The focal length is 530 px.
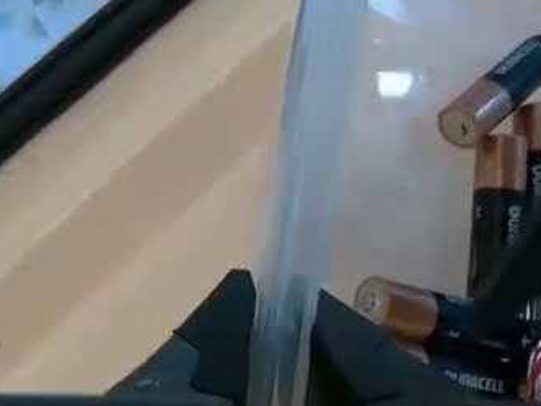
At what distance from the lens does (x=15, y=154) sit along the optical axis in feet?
0.872

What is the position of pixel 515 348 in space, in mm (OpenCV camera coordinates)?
(66, 40, 150)

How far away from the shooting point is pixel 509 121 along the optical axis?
0.588 feet

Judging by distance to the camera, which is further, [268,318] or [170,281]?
[170,281]

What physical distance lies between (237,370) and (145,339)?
0.555 ft

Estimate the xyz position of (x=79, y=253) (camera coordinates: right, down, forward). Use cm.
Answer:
(-9.1, 2.4, 24.2)

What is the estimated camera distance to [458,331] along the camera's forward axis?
0.150 m

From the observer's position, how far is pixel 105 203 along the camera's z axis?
0.822ft

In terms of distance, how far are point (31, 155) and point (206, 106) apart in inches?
3.74

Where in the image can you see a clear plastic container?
[408,22]

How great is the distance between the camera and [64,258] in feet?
0.793

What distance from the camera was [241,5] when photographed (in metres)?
0.285

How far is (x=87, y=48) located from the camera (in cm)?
26.2

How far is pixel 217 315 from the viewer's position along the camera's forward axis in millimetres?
84

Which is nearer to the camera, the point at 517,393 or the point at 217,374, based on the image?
the point at 217,374

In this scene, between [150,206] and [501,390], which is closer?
[501,390]

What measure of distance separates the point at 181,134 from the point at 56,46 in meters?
0.080

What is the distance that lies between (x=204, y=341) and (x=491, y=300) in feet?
0.349
